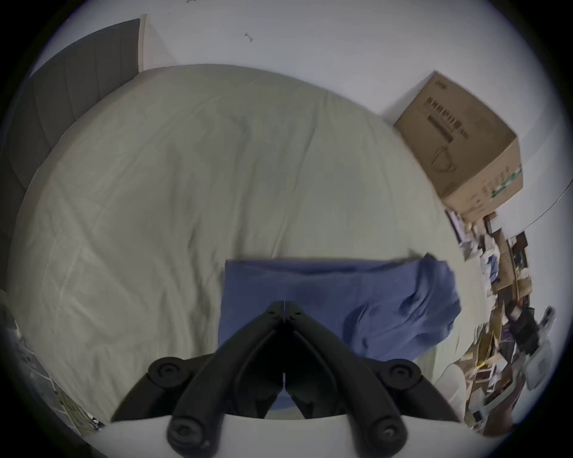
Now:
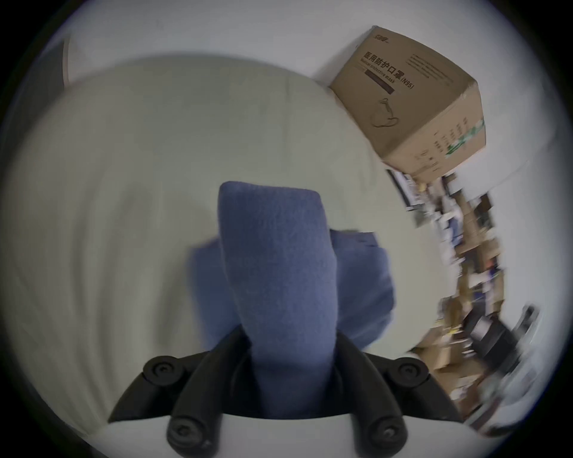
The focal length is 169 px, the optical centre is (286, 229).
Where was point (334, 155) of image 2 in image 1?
[415, 201]
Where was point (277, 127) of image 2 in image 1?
[382, 176]
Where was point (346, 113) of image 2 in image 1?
[412, 157]
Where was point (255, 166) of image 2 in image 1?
[380, 209]
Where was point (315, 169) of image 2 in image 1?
[408, 213]
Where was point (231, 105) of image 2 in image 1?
[349, 152]
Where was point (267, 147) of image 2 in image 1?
[382, 194]
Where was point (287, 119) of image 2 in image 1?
[384, 168]
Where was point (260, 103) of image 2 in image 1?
[364, 152]
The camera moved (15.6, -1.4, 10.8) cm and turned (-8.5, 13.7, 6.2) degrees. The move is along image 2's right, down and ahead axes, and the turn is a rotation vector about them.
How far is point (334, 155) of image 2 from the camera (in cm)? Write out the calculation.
Same point in image 1: (415, 201)
Lens distortion: too large to triangulate
Estimated depth ≈ 36.5 cm
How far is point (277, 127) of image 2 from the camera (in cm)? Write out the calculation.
Same point in image 1: (382, 176)
Lens distortion: too large to triangulate
Estimated depth ≈ 30.4 cm
